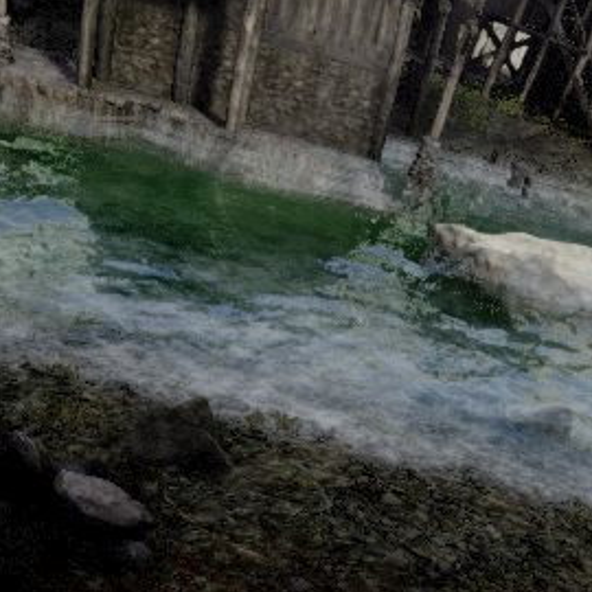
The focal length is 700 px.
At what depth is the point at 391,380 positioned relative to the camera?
42.2 ft

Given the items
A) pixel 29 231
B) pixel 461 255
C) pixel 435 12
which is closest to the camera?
pixel 29 231

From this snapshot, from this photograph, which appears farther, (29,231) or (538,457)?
(29,231)

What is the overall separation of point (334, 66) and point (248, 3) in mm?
3958

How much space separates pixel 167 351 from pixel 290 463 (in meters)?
4.10

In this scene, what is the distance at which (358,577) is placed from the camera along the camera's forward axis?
6130mm

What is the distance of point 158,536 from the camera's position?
6.23 m

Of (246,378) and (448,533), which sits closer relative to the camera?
(448,533)

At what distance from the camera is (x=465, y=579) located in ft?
21.2

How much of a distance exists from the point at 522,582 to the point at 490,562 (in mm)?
405

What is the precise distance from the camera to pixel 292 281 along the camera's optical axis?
1753cm

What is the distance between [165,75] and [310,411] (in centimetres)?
1905

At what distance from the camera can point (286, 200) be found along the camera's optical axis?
23.7m

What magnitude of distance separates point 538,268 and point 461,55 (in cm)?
899

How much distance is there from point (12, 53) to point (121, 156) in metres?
4.77

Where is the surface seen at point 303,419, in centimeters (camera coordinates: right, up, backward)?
(12, -184, -1015)

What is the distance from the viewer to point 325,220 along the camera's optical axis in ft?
74.5

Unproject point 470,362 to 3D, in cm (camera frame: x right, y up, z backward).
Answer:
(384, -151, -1519)

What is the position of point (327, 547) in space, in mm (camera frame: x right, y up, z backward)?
(312, -2492, -6615)

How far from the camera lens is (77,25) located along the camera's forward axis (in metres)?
34.9

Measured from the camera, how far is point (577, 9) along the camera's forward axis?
3753 centimetres

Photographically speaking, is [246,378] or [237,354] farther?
[237,354]

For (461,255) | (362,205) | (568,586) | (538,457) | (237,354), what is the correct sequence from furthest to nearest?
(362,205) → (461,255) → (237,354) → (538,457) → (568,586)
